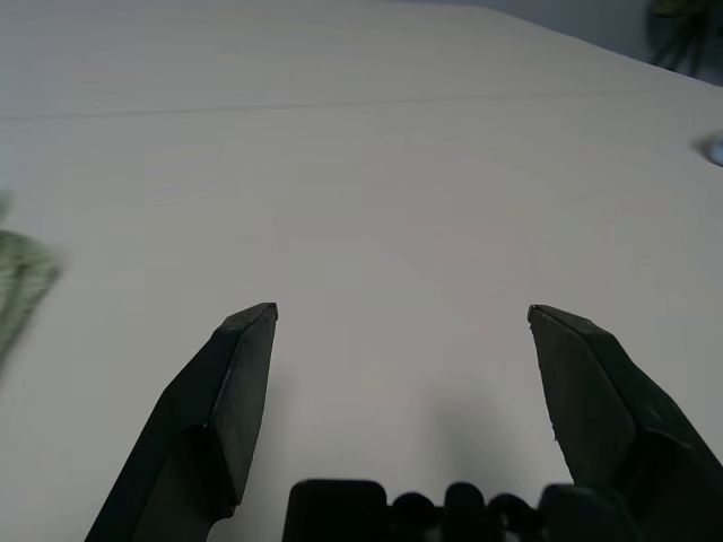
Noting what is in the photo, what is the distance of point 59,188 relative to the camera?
0.256m

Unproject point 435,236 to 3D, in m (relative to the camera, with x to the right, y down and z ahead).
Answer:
(0.046, -0.025, 0.274)

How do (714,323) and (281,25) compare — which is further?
(281,25)

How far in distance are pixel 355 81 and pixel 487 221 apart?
0.881 ft

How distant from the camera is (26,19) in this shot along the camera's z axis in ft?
1.566

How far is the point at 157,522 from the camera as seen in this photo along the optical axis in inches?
2.61

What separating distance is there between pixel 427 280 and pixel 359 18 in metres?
0.658

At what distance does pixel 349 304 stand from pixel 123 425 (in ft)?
0.350

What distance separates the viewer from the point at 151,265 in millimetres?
219

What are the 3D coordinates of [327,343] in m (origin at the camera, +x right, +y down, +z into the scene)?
(-0.015, 0.029, 0.197)

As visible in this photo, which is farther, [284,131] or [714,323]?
[284,131]

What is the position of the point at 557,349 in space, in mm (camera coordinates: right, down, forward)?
(46, 17, 103)

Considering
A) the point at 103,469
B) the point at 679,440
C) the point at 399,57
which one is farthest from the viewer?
the point at 399,57

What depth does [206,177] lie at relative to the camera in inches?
11.31

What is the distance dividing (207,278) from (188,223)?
49 millimetres

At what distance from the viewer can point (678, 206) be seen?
36.3cm

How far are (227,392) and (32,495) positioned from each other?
0.333 feet

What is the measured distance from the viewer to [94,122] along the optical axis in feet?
1.060

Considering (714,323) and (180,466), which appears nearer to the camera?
(180,466)

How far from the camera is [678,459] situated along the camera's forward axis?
0.226 ft

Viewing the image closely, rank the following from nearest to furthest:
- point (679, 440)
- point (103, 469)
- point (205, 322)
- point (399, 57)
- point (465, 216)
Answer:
point (679, 440), point (103, 469), point (205, 322), point (465, 216), point (399, 57)

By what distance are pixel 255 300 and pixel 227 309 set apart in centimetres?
1.4

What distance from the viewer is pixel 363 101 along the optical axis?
438mm
